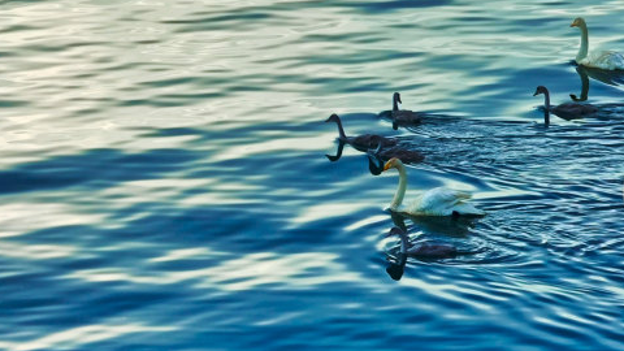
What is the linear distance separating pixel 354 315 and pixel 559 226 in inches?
107

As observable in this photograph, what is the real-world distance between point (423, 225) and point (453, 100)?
5686 mm

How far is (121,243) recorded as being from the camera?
16.7 metres

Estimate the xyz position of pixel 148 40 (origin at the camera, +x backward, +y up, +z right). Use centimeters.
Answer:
(-2711, 240, -291)

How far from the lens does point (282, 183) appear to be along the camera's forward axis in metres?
18.6

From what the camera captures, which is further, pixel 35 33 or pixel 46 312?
pixel 35 33

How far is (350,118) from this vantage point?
21276 millimetres

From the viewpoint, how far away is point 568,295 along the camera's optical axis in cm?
1391

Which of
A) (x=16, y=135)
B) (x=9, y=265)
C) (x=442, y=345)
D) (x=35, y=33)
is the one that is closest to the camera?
(x=442, y=345)

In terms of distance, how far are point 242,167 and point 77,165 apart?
7.18 ft

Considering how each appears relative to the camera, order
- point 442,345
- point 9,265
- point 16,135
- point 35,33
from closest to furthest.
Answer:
point 442,345 < point 9,265 < point 16,135 < point 35,33

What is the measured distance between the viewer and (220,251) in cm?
1630

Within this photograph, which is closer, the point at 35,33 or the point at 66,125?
the point at 66,125

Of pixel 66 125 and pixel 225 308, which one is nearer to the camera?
pixel 225 308

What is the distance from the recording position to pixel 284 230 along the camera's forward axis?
1682cm

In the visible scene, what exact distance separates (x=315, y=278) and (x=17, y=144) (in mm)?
7083

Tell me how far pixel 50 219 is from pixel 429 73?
8.00 metres

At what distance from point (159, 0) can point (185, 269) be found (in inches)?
602

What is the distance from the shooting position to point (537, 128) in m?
19.9

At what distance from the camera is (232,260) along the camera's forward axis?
16.0 meters

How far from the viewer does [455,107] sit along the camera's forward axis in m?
21.3

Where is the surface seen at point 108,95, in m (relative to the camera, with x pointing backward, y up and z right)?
(-23.49, 1.24, -3.14)

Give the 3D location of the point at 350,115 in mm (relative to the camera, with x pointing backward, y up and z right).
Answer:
(-21511, 863, 548)
